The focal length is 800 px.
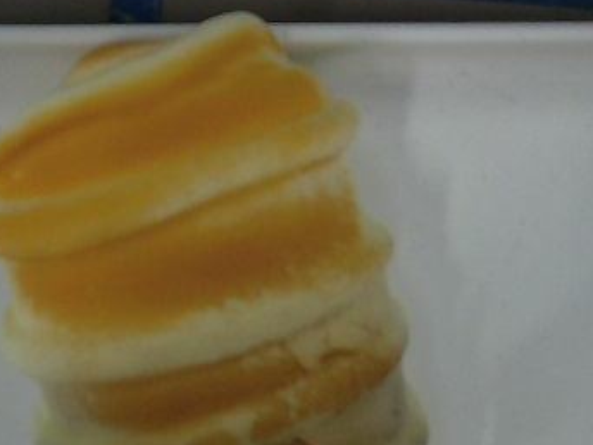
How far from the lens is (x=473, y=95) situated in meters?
0.155

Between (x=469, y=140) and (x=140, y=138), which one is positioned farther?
(x=469, y=140)

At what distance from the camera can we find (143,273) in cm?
11.5

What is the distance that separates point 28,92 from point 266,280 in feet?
0.199

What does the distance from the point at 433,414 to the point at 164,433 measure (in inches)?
2.91

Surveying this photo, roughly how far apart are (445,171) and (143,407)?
0.250 feet

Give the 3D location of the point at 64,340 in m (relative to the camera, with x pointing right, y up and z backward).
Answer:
(-0.034, -0.017, -0.114)

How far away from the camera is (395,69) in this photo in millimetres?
151

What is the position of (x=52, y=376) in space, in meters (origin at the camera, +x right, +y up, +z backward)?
(-0.036, -0.023, -0.115)

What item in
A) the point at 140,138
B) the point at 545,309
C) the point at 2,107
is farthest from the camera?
the point at 545,309

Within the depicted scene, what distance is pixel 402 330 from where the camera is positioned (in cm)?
13.6

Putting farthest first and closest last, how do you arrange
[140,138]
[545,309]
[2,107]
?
[545,309]
[2,107]
[140,138]

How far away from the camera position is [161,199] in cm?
11.3

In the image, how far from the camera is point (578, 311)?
6.71 inches

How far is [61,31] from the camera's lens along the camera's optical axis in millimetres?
138

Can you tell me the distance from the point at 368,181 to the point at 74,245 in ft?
0.210

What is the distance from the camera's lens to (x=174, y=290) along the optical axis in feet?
0.376

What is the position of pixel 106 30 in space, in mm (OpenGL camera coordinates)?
(-34, 34, -140)

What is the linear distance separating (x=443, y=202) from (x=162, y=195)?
0.067 metres

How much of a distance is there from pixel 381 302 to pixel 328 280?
0.015 meters

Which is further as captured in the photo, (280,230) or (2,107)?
(2,107)

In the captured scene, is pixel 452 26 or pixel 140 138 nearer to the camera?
pixel 140 138

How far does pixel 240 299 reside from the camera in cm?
11.6
